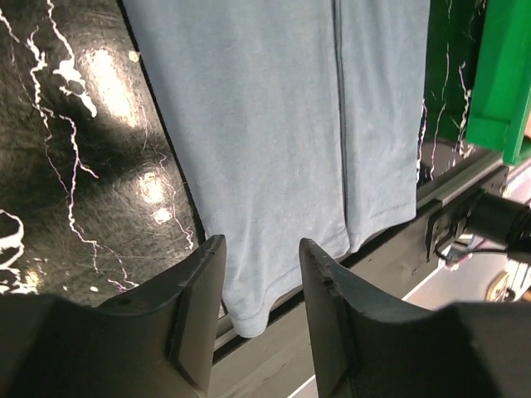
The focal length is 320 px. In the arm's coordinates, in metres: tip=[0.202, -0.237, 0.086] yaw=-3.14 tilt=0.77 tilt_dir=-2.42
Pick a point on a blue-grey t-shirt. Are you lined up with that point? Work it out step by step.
Blue-grey t-shirt: at (274, 124)
Where the gripper would land if it went straight down: (195, 195)
Error right in the image: about 0.060 m
Error up in the image: about 0.039 m
Image right, in the arm's axes = (cos(yaw), sin(yaw)) = (cos(-3.14), sin(-3.14)) = (-1.000, -0.002)
Image up, in the arm's axes = (-sin(yaw), cos(yaw)) = (0.002, -1.000)
Move = error right * image right + error up * image up = 0.060 * (-1.000, -0.002) + 0.039 * (0.002, -1.000) = (-0.060, -0.039) m
New position = tip + move = (0.202, -0.237) + (-0.060, -0.039) = (0.142, -0.276) m
Length of the move = sqrt((-0.060)^2 + (-0.039)^2) = 0.072 m
Lined up (within 0.02 m)? 0.072 >= 0.02, so no
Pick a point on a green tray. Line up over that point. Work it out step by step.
Green tray: at (498, 75)
Where the gripper would land if it went straight down: (195, 195)
Error right in the image: about 0.325 m
Error up in the image: about 0.073 m
Image right, in the arm's axes = (cos(yaw), sin(yaw)) = (cos(-3.14), sin(-3.14)) = (-1.000, -0.002)
Image up, in the arm's axes = (-sin(yaw), cos(yaw)) = (0.002, -1.000)
Move = error right * image right + error up * image up = 0.325 * (-1.000, -0.002) + 0.073 * (0.002, -1.000) = (-0.325, -0.074) m
New position = tip + move = (0.202, -0.237) + (-0.325, -0.074) = (-0.123, -0.311) m
Length of the move = sqrt((-0.325)^2 + (-0.074)^2) = 0.333 m
Lined up already (within 0.02 m)? 0.333 >= 0.02, so no
